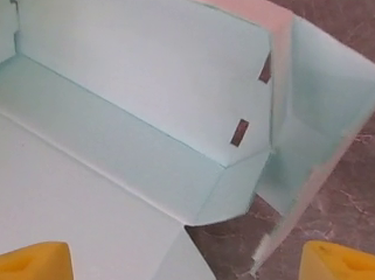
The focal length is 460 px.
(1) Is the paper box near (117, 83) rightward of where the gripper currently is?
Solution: nope
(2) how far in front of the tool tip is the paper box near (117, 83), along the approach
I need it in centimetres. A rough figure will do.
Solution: around 16 cm
